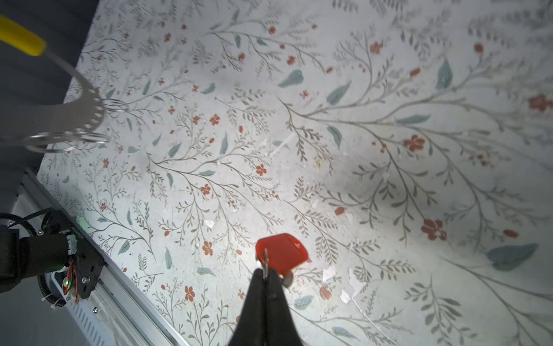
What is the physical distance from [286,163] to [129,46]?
410mm

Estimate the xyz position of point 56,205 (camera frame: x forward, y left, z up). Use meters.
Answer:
(0.423, 0.460, -0.075)

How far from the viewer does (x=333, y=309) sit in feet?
0.641

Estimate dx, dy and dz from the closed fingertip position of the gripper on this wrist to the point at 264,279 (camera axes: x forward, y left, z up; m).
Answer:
(-0.011, 0.000, 0.006)

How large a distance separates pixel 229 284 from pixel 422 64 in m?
0.313

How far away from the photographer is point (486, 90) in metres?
0.172

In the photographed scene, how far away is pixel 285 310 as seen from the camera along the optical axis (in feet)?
0.224

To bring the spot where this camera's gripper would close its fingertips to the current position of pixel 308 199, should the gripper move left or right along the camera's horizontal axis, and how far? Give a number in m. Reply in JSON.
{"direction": "right", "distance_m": 0.048}

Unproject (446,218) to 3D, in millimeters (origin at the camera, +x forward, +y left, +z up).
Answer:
(171, -159, -41)

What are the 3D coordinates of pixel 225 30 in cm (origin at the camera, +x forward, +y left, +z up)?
(30.1, 6.4, 20.1)

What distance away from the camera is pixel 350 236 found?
198 millimetres

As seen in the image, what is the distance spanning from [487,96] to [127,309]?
50.9 centimetres

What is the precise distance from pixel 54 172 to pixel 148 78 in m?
0.325

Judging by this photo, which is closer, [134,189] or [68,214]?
[134,189]

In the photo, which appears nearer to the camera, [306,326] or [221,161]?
[306,326]

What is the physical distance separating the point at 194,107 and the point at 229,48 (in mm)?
100

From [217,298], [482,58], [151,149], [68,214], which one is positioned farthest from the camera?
[68,214]

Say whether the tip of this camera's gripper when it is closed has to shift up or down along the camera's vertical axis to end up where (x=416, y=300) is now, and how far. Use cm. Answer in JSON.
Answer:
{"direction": "down", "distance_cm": 5.8}

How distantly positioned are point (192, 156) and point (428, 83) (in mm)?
296

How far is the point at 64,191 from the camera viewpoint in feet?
1.366

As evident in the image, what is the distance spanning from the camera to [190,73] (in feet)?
1.039

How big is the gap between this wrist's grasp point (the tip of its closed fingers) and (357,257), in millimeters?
139

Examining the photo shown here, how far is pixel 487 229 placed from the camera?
16.1cm

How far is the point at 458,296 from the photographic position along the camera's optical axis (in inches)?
6.38

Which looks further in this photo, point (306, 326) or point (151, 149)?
point (151, 149)

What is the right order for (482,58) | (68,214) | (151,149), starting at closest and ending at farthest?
(482,58), (151,149), (68,214)

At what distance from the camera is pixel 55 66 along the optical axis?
49.0cm
